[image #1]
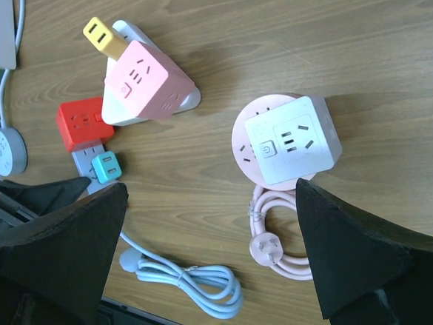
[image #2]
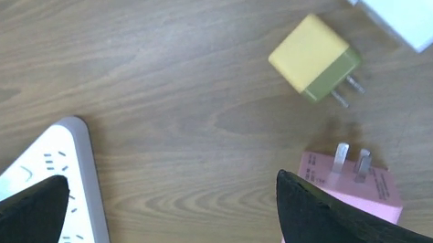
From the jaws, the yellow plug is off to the right as seen in the photo.
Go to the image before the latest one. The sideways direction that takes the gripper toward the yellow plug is left.
